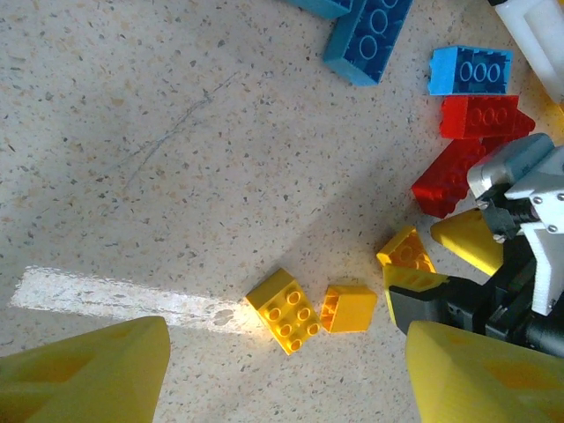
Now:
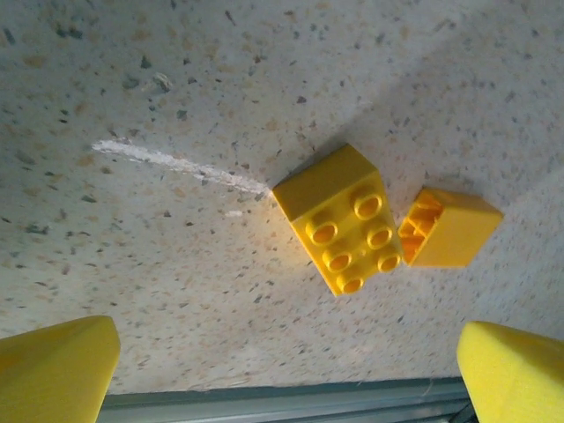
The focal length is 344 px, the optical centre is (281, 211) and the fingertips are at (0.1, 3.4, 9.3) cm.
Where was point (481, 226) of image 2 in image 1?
[365, 303]
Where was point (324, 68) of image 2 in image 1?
[264, 236]
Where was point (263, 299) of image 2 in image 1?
[246, 368]
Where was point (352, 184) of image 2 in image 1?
[285, 287]
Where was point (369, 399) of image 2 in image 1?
out of view
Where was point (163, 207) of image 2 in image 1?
[190, 312]
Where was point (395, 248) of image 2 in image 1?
[315, 320]
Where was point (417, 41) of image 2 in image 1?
[304, 218]
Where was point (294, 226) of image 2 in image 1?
[259, 312]
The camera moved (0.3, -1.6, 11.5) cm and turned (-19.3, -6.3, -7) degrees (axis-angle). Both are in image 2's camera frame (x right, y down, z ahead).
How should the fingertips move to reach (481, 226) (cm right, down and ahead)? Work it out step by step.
In image 1: (365, 303)
Lens distortion: small
Without the rotation = (365, 303) rotated by (19.3, 6.3, 7) degrees = (398, 198)
Shift in x = 398 − 481 = -83 px
Pixels from centre = 398 − 281 = 117 px
Depth = (focal length × move right − pixels from centre × move ahead) ÷ shift = (344 × 0.3 − 117 × 11.5) ÷ (-83) = (103.2 − 1345.5) ÷ (-83) = -1242.3 ÷ (-83) = 15.0 cm
Right of the camera = (x − centre x) × depth ÷ focal length = (481 − 281) × 15.0 ÷ 344 = 8.7 cm
Down from the camera = (y − centre y) × depth ÷ focal length = (226 − 211) × 15.0 ÷ 344 = 0.7 cm
Offset = (right, down, depth) − fingertips = (8.7, 0.7, 15.0) − (0.1, 3.4, 9.3) = (8.6, -2.7, 5.7) cm
Is that point where the fingertips would close? no
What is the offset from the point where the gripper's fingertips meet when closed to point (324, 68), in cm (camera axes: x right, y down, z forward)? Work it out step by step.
In image 1: (264, 236)
Lens distortion: small
Without the rotation = (264, 236) rotated by (19.3, 6.3, 7) degrees = (306, 118)
Shift in y = 118 − 68 = 50 px
Pixels from centre = 118 − 211 = -93 px
Depth = (focal length × move down − pixels from centre × move ahead) ÷ shift = (344 × (-1.6) − (-93) × 11.5) ÷ 50 = (-550.4 − (-1069.5)) ÷ 50 = 519.1 ÷ 50 = 10.4 cm
Right of the camera = (x − centre x) × depth ÷ focal length = (324 − 281) × 10.4 ÷ 344 = 1.3 cm
Down from the camera = (y − centre y) × depth ÷ focal length = (68 − 211) × 10.4 ÷ 344 = -4.3 cm
Offset = (right, down, depth) − fingertips = (1.3, -4.3, 10.4) − (0.1, 3.4, 9.3) = (1.2, -7.7, 1.1) cm
Is that point where the fingertips would close? no
